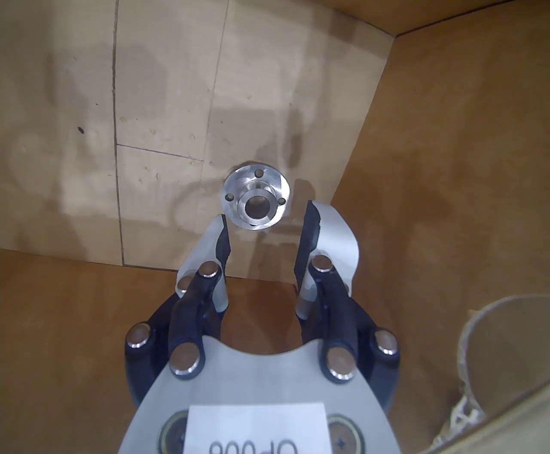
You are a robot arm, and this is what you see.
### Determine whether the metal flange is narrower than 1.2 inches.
no

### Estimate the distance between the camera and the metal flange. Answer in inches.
roughly 6.6 inches

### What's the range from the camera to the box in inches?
roughly 3.9 inches

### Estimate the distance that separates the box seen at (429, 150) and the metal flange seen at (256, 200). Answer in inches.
roughly 4.6 inches

